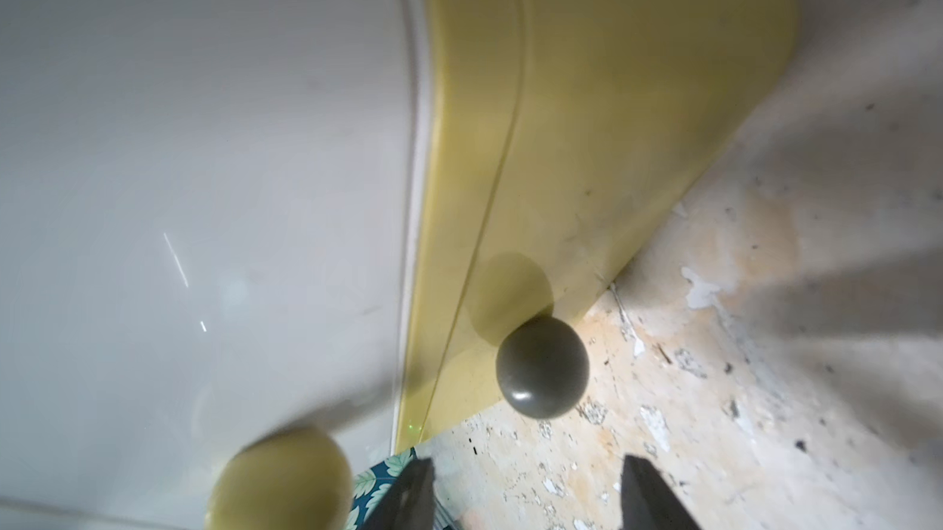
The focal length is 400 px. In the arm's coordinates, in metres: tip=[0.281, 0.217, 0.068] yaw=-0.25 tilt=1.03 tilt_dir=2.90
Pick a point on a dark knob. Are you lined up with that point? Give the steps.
Dark knob: at (541, 367)
Spot straight below the gripper: (686, 382)
Offset right in the picture ≈ -0.019 m
Offset up in the picture ≈ 0.010 m
Picture right, in the arm's axes = (cos(yaw), sin(yaw)) = (cos(-0.25), sin(-0.25)) = (0.969, -0.247)
Picture up, in the arm's axes = (-sin(yaw), cos(yaw)) = (0.247, 0.969)
Move = offset right * picture right + offset up * picture up = -0.019 * (0.969, -0.247) + 0.010 * (0.247, 0.969) = (-0.016, 0.014) m
New position = tip + move = (0.281, 0.217) + (-0.016, 0.014) = (0.265, 0.231) m
Distance to move = sqrt((-0.016)^2 + 0.014^2) = 0.021 m
Lined up (within 0.02 m)? 0.021 >= 0.02, so no
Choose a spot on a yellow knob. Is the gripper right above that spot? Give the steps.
Yellow knob: at (278, 507)
Spot straight below the gripper: (686, 382)
Offset right in the picture ≈ -0.017 m
Offset up in the picture ≈ 0.006 m, ignoring height (the point only appears below the landing spot because of the viewpoint)
Picture right, in the arm's axes = (cos(yaw), sin(yaw)) = (cos(-0.25), sin(-0.25)) = (0.969, -0.247)
Picture up, in the arm's axes = (-sin(yaw), cos(yaw)) = (0.247, 0.969)
Move = offset right * picture right + offset up * picture up = -0.017 * (0.969, -0.247) + 0.006 * (0.247, 0.969) = (-0.015, 0.010) m
New position = tip + move = (0.281, 0.217) + (-0.015, 0.010) = (0.266, 0.227) m
Distance to move = sqrt((-0.015)^2 + 0.010^2) = 0.018 m
Lined up (within 0.02 m)? 0.018 < 0.02, so yes
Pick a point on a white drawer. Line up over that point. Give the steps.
White drawer: at (173, 89)
Spot straight below the gripper: (686, 382)
Offset right in the picture ≈ 0.007 m, ignoring height (the point only appears left of the landing spot because of the viewpoint)
Offset up in the picture ≈ 0.083 m
Picture right, in the arm's axes = (cos(yaw), sin(yaw)) = (cos(-0.25), sin(-0.25)) = (0.969, -0.247)
Picture up, in the arm's axes = (-sin(yaw), cos(yaw)) = (0.247, 0.969)
Move = offset right * picture right + offset up * picture up = 0.007 * (0.969, -0.247) + 0.083 * (0.247, 0.969) = (0.027, 0.079) m
New position = tip + move = (0.281, 0.217) + (0.027, 0.079) = (0.308, 0.296) m
Distance to move = sqrt(0.027^2 + 0.079^2) = 0.083 m
Lined up already (within 0.02 m)? 0.083 >= 0.02, so no
